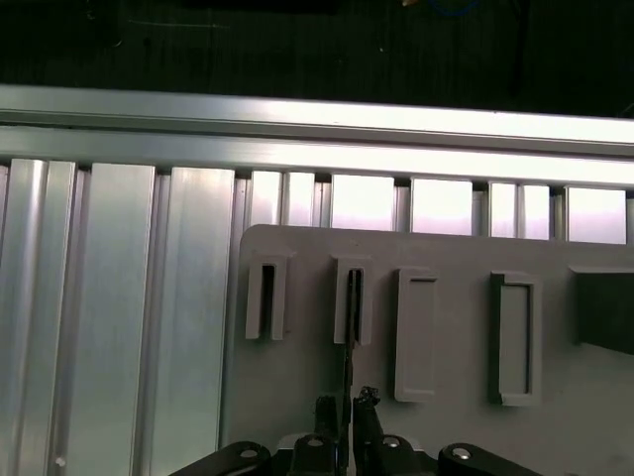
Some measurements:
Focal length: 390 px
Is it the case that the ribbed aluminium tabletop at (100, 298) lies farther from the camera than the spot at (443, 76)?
Nope.
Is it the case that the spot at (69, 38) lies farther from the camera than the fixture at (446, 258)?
Yep.
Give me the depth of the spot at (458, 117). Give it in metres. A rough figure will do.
About 0.20 m.
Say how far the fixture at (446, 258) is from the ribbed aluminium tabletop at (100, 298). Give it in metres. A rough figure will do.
About 0.17 m.
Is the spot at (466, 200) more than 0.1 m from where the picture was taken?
Yep.
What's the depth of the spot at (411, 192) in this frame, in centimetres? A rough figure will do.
About 20 cm.
